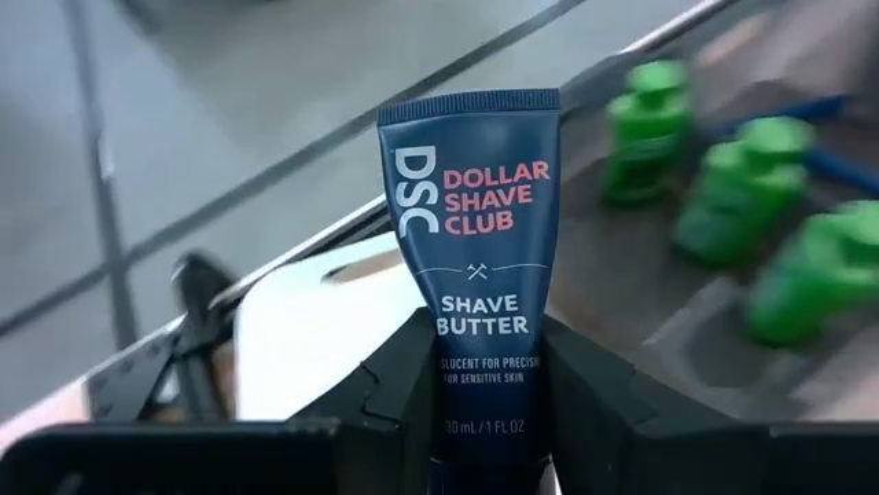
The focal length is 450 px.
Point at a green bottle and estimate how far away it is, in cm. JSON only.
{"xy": [819, 279], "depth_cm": 19.0}
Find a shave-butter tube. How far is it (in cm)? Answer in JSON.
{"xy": [469, 142], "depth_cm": 8.7}
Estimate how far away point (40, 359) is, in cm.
139.6
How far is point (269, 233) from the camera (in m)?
1.472
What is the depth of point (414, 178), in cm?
9.0
